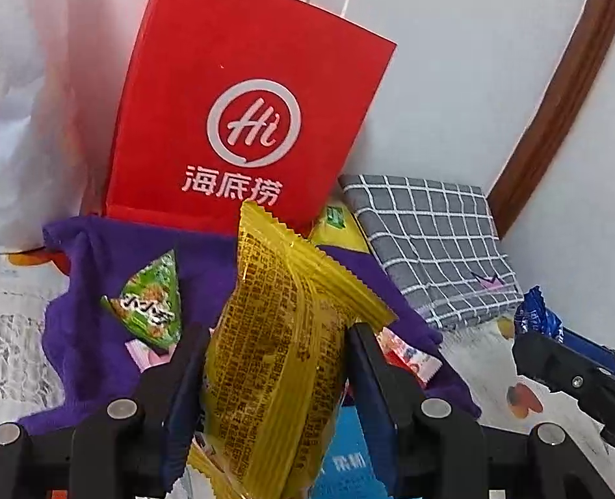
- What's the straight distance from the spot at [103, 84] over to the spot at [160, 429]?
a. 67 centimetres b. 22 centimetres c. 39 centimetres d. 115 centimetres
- c
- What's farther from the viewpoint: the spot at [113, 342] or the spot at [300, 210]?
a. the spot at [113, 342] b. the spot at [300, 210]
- b
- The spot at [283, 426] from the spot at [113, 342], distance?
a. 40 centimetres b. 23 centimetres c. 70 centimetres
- b
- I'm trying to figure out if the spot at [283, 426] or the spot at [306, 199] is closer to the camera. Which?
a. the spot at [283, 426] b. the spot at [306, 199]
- a
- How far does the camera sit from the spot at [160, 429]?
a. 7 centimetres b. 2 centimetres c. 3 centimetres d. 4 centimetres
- a
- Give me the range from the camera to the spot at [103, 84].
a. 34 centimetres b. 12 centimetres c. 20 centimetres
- a
